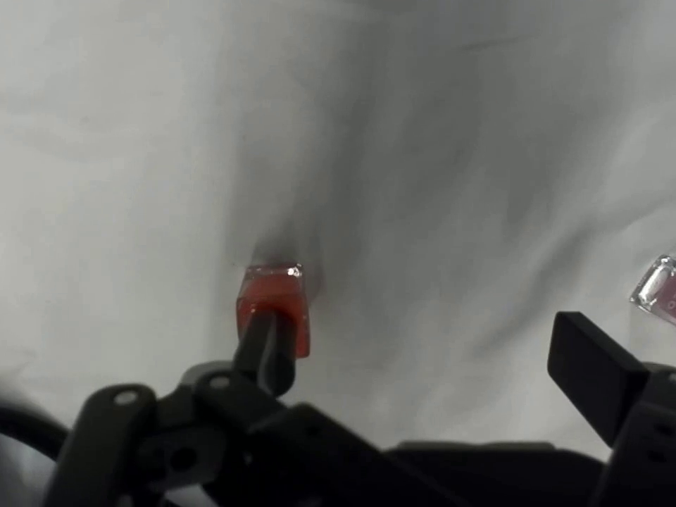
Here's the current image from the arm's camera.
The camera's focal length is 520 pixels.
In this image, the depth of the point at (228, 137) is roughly 0.218 m.
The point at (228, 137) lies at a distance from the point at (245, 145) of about 0.008 m.
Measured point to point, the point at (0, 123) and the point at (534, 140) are 0.226 m apart.
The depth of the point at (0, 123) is 0.208 m.
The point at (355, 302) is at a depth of 0.242 m.
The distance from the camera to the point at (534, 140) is 0.230 m.
